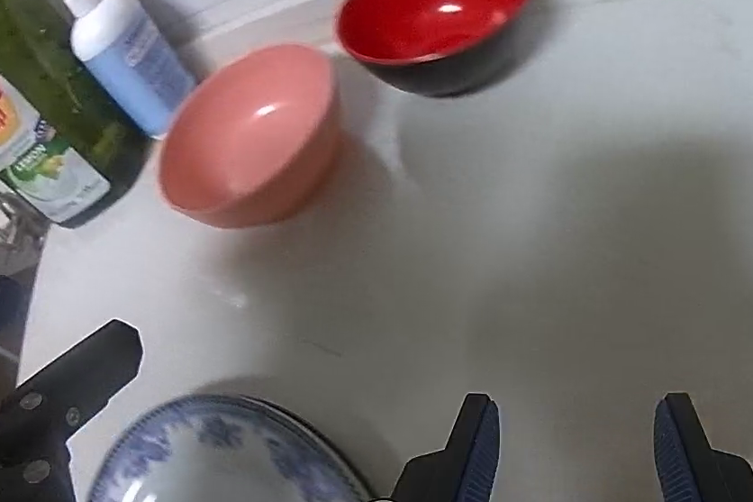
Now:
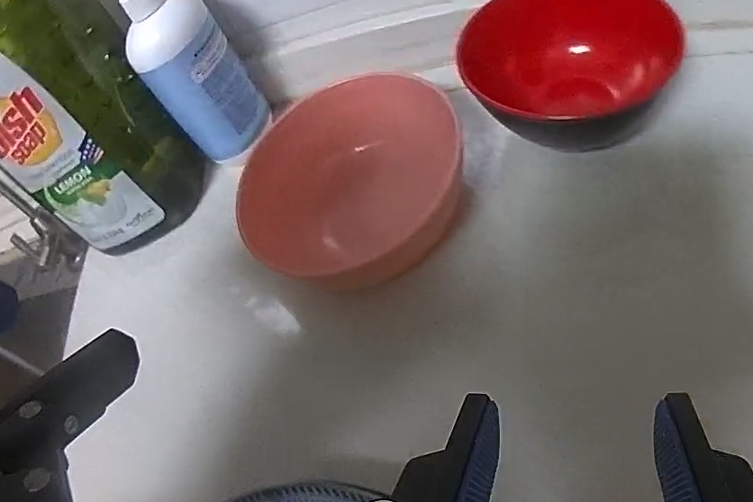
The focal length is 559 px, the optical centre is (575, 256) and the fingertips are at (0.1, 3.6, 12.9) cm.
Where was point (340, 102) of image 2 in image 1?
[246, 73]
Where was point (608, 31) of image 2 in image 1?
out of view
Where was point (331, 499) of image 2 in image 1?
[227, 408]
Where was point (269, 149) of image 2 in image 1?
[187, 116]
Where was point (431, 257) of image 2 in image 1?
[317, 195]
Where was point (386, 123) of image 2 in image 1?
[283, 87]
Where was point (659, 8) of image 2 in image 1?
out of view
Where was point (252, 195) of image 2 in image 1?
[172, 156]
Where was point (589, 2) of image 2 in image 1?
out of view
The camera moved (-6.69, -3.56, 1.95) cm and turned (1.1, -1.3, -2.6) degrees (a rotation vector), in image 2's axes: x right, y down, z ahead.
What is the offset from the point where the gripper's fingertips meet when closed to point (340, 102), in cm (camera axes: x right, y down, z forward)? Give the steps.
Same point in image 1: (246, 73)
Lens distortion: too large to triangulate
Estimated depth ≈ 29.6 cm
Right of the camera ≈ -13.7 cm
Down from the camera ≈ -9.0 cm
From the fingertips = (right, down, depth) - fingertips = (-13.7, -9.0, 29.6) - (0.1, 3.6, 12.9) = (-13.8, -12.6, 16.7) cm
If I closed now, would that point be between the fingertips? no
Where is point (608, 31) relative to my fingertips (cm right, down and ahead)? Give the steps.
Same point in image 1: out of view, so can't triangulate
Estimated depth ≈ 31.6 cm
Right of the camera ≈ 2.0 cm
Down from the camera ≈ -13.5 cm
From the fingertips = (right, down, depth) - fingertips = (2.0, -13.5, 31.6) - (0.1, 3.6, 12.9) = (1.9, -17.1, 18.7) cm
If I closed now, would that point be between the fingertips? no
